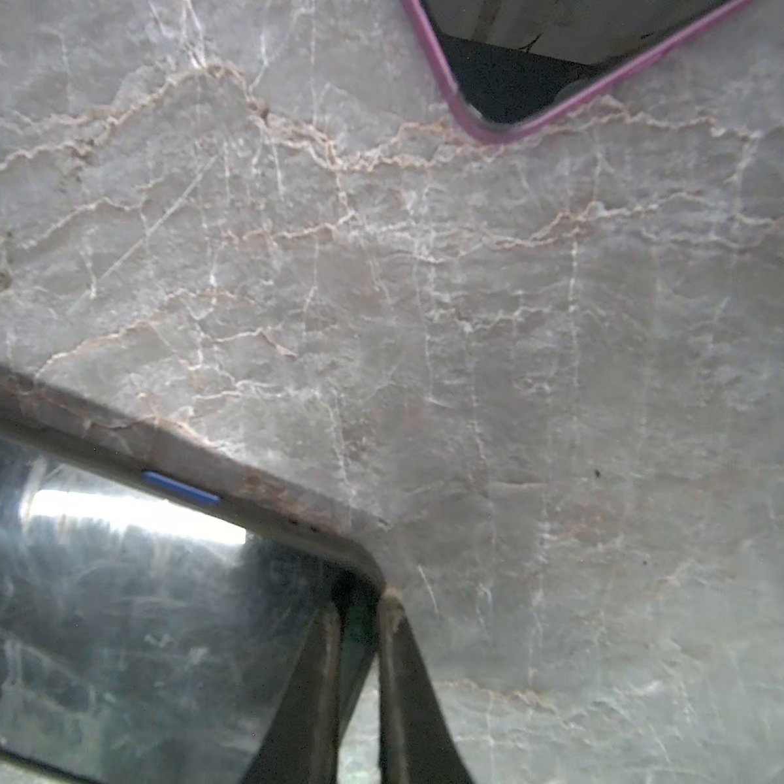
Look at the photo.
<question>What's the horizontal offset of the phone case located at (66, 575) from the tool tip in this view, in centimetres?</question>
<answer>6.6 centimetres left.</answer>
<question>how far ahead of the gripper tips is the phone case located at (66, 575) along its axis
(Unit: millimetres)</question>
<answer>Around 11 millimetres.</answer>
